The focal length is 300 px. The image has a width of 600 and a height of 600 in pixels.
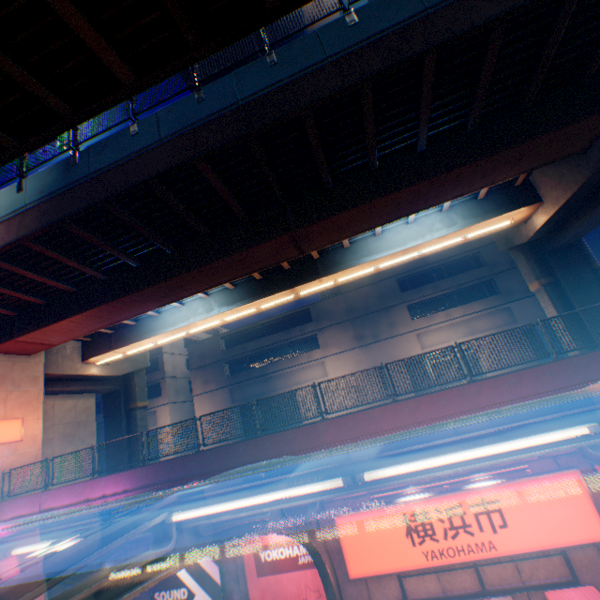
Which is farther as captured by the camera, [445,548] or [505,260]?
[505,260]

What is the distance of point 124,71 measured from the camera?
6.52 meters

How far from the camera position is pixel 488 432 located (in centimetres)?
312

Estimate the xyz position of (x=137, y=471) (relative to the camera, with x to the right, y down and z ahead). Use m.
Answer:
(-6.22, 6.55, 11.48)

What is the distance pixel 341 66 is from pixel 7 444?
20916 mm

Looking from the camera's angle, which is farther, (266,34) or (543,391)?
(266,34)

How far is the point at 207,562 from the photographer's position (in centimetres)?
982

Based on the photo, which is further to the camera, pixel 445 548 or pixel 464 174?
pixel 464 174

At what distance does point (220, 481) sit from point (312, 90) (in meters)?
9.65

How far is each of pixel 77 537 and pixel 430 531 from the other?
9.02m

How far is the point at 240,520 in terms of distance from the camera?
189 inches

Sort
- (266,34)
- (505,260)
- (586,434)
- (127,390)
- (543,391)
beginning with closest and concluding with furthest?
(586,434)
(543,391)
(266,34)
(127,390)
(505,260)

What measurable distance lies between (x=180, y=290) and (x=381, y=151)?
396 inches

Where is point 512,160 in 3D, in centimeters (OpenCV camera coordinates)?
(755, -495, 1066)

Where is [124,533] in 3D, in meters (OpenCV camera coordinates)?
(-1.75, 2.33, 2.99)

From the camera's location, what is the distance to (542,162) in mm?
11266

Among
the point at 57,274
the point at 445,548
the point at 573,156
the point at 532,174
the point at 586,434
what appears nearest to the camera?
the point at 586,434

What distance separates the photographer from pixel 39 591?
7.30 ft

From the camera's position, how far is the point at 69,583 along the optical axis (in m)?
8.50

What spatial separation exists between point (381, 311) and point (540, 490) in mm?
23438

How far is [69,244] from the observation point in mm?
11422

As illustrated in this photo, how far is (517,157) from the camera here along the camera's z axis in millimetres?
10578

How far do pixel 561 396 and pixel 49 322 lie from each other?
18133 mm
